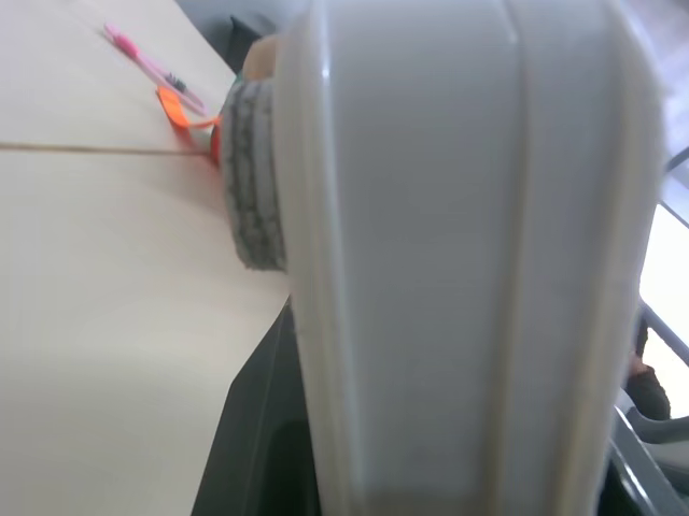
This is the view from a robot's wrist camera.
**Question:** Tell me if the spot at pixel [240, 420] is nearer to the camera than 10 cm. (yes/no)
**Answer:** yes

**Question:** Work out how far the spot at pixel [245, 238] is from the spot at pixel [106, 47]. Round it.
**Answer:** approx. 45 cm

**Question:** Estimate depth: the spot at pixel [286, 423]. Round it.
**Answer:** approx. 6 cm

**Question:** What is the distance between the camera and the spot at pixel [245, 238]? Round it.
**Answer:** approx. 6 cm

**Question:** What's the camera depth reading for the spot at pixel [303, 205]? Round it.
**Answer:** approx. 5 cm

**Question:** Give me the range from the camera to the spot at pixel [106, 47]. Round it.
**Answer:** approx. 40 cm

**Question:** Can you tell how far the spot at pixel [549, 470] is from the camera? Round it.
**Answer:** approx. 6 cm

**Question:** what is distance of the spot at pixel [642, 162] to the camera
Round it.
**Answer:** approx. 5 cm

